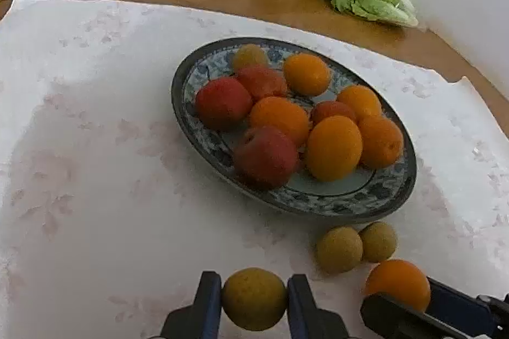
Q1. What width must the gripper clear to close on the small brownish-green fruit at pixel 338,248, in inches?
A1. Something like 1.0 in.

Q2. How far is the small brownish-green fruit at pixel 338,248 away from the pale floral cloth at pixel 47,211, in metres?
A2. approx 0.145 m

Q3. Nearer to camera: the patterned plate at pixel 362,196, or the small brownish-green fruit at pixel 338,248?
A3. The small brownish-green fruit.

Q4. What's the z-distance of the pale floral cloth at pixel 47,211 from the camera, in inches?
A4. That's 5.6 in.

